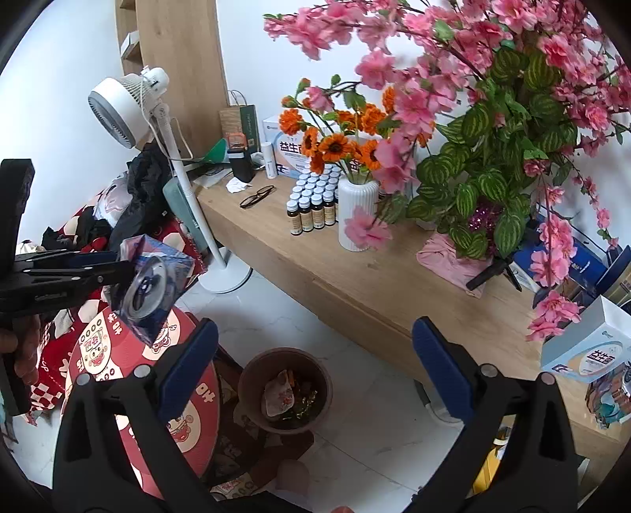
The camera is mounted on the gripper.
50 cm: is the brown bin seen at <284, 389> farther than that from the camera? Answer yes or no. Yes.
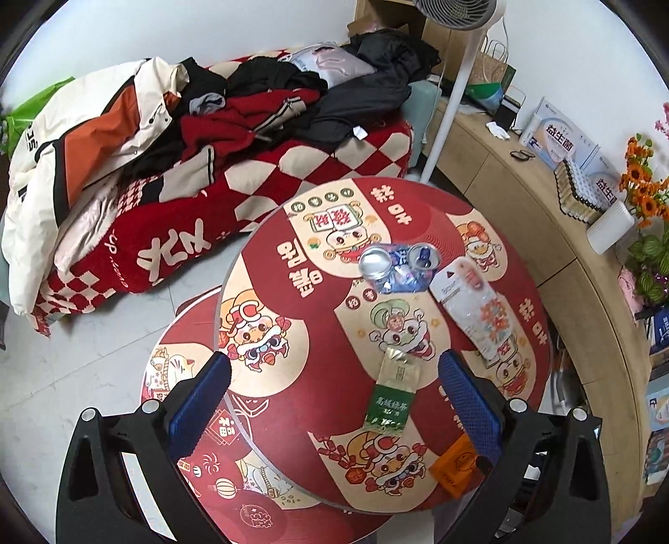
40 cm: is the orange packet seen at <454, 465> farther than that from the camera? Answer yes or no. No.
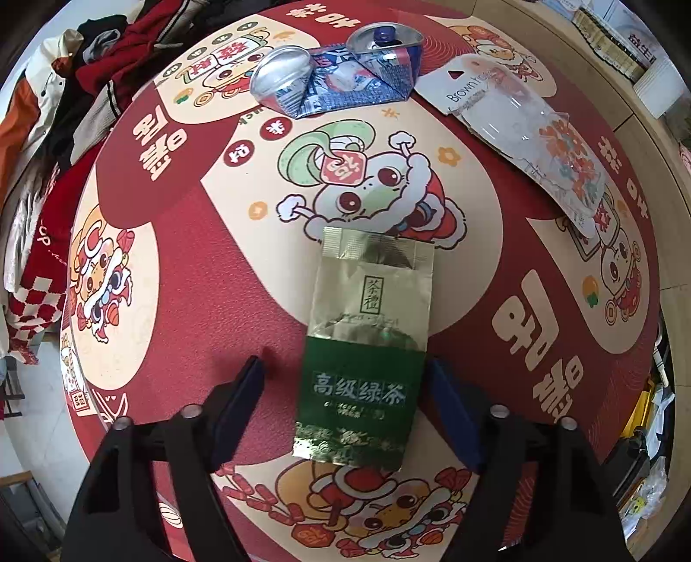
20 cm: is the surface at <170, 377> farther than that from the camera? Answer yes or no. No.
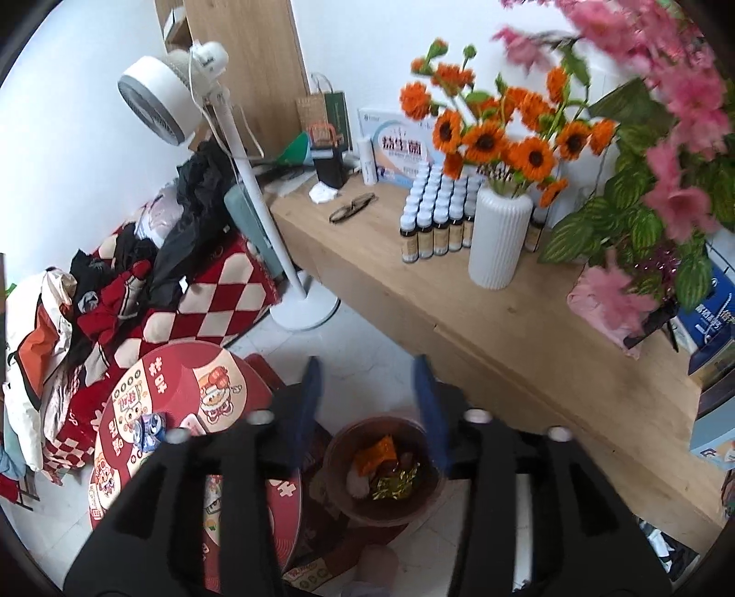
20 cm: is the crushed can seen at <149, 430> farther than that from the camera? Answer yes or no. Yes.
